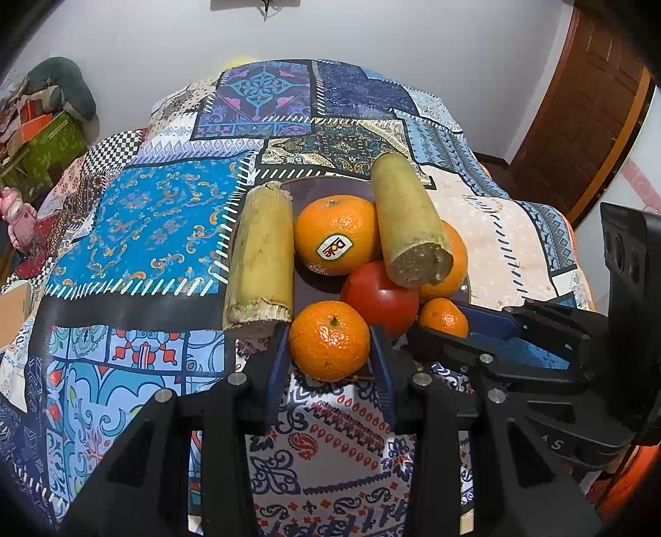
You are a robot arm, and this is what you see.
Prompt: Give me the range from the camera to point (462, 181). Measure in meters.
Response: Roughly 0.381 m.

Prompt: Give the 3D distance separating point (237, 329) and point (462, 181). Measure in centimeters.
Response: 42.2 cm or so.

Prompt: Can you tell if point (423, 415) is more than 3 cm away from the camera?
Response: yes

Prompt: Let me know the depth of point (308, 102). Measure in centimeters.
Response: 38.7 cm.

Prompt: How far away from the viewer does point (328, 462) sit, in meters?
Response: 0.107 m, roughly.

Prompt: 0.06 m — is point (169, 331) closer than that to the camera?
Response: no

